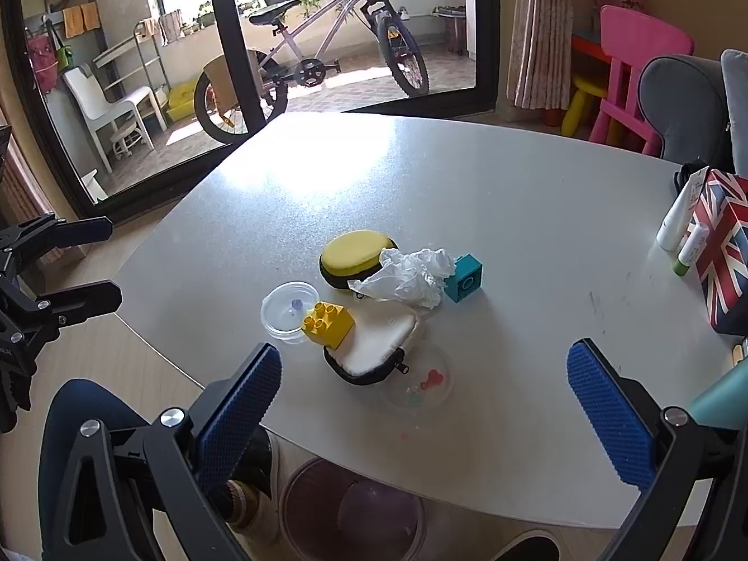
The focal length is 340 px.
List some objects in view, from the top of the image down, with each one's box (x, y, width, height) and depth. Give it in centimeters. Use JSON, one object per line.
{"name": "pink plastic chair", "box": [589, 6, 105, 150], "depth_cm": 79.0}
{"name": "white tube", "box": [656, 167, 53, 85], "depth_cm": 31.8}
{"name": "white tube", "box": [673, 222, 38, 55], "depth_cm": 27.5}
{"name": "crumpled white tissue", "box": [348, 248, 108, 61], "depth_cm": 27.6}
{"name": "teal toy block", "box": [444, 255, 39, 47], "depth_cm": 30.7}
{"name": "clear plastic container", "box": [260, 281, 60, 63], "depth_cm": 32.1}
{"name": "yellow toy block", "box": [302, 302, 52, 48], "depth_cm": 26.4}
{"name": "clear plastic container", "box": [382, 341, 70, 71], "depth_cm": 26.4}

